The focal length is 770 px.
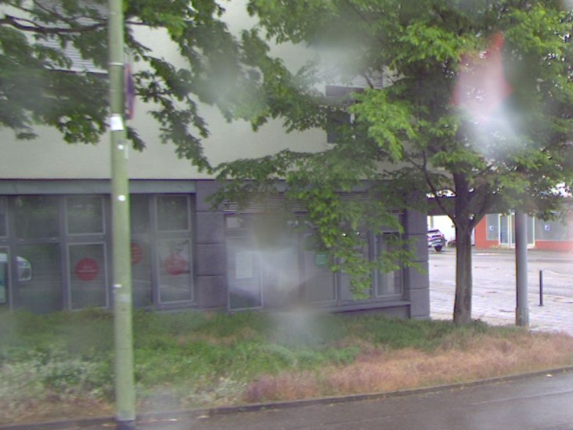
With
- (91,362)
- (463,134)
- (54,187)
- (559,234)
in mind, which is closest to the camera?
(91,362)

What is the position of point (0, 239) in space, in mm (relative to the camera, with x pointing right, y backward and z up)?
(-4044, -11644, -351)

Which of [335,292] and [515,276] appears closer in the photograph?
[335,292]

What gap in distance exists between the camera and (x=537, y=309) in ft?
58.2

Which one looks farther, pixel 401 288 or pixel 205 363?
pixel 401 288

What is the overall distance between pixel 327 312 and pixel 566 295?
12.1 m

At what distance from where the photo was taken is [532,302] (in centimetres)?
1900

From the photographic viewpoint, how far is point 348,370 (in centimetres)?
757

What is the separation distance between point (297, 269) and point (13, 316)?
17.4ft

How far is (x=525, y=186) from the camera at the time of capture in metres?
10.4

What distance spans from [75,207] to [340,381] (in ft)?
21.1

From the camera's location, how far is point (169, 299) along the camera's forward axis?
41.5 feet

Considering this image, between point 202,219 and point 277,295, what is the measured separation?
2054 mm

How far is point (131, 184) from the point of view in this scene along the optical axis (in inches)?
484

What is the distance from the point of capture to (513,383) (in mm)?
8513

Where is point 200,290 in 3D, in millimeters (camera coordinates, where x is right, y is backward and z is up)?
(-1369, -12788, -1185)

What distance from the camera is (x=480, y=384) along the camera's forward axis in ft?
26.4

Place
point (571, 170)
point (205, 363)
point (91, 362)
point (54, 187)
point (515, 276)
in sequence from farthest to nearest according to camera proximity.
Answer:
point (515, 276), point (54, 187), point (571, 170), point (205, 363), point (91, 362)

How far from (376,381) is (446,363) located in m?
1.07

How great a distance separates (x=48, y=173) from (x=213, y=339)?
4.26 metres

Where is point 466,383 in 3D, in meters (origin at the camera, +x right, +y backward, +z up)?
(1.91, -7.95, -1.72)

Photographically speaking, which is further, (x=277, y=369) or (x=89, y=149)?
(x=89, y=149)

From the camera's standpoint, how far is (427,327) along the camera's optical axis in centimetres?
1113
